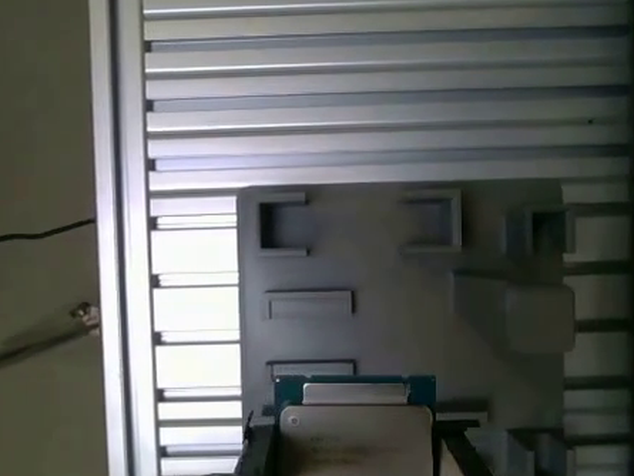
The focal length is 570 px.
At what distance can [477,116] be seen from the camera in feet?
1.26

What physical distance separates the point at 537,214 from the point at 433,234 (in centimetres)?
6.6

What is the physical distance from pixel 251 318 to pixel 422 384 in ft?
0.74

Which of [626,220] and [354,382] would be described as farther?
[626,220]

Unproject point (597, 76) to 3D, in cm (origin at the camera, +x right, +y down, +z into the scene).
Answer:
(18.8, -10.8, 38.4)

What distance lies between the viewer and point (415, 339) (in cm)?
37.5

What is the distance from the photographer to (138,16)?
1.270ft

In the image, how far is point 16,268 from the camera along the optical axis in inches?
46.97

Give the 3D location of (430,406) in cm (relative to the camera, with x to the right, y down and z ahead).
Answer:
(3.3, 4.8, 15.9)

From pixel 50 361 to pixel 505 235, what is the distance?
1.12m

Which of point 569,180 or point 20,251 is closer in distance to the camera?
point 569,180

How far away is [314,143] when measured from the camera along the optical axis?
1.262 feet

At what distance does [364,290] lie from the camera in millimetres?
376

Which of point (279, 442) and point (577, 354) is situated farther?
point (577, 354)

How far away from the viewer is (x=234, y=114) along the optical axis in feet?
1.26

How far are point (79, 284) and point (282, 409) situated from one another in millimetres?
1151

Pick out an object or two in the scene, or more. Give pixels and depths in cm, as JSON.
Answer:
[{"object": "cpu", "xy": [356, 473], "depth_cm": 15.2}]

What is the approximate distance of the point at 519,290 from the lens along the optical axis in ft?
0.79
